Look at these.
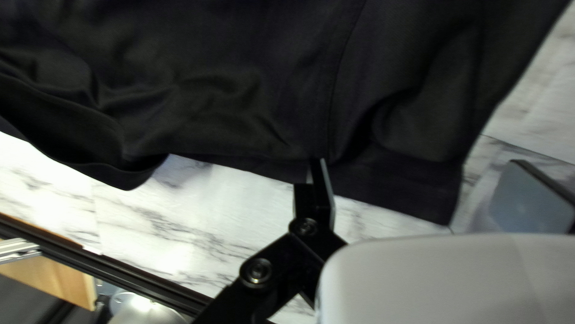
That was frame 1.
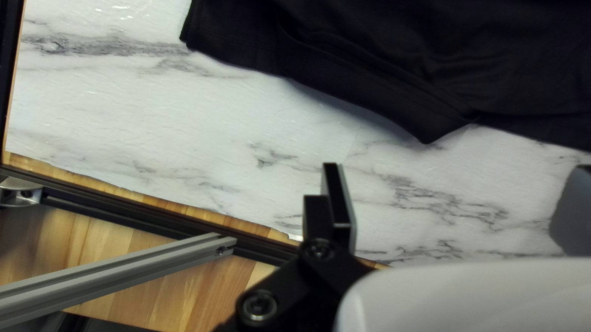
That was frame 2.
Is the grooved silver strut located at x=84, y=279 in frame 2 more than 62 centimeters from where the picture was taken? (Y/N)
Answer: N
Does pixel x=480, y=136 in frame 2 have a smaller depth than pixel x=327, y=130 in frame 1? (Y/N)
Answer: N
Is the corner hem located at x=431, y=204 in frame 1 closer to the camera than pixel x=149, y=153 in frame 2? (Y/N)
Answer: Y
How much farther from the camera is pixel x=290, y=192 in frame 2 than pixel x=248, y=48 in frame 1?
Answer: 21.2 centimeters
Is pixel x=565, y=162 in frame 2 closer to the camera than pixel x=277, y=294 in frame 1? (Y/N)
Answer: N
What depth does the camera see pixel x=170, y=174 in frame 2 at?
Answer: 38.6 centimeters
